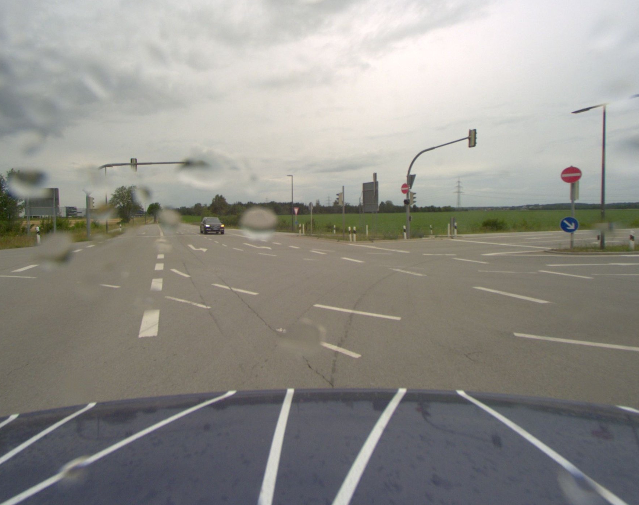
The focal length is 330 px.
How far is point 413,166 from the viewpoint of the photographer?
77.8 ft

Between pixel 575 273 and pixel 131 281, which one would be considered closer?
pixel 131 281

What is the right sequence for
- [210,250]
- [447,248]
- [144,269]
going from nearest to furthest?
1. [144,269]
2. [210,250]
3. [447,248]

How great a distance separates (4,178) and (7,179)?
0.34m

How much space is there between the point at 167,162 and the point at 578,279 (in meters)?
25.7

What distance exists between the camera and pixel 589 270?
11662 mm

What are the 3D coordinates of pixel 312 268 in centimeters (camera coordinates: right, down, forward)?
(-29, 49, 1094)

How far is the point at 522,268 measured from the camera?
1168 centimetres

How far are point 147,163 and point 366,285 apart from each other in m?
23.3

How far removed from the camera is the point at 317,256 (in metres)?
14.2

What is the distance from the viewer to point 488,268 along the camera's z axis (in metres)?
11.5

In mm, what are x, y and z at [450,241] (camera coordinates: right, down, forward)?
(8763, -813, 23306)

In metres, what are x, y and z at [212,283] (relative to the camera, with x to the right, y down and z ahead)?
(-2.76, 0.79, 8.31)

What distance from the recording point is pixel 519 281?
9236mm

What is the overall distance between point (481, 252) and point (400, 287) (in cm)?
1067

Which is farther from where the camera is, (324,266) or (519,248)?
(519,248)

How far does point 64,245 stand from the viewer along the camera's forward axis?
18.5 meters

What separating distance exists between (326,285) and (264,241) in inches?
584

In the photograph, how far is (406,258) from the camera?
552 inches

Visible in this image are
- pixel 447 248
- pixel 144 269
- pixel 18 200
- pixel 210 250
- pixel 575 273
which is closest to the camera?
pixel 144 269

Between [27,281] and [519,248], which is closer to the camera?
[27,281]

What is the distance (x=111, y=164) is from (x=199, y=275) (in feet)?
65.8

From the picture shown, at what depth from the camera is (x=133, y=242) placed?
2131 centimetres
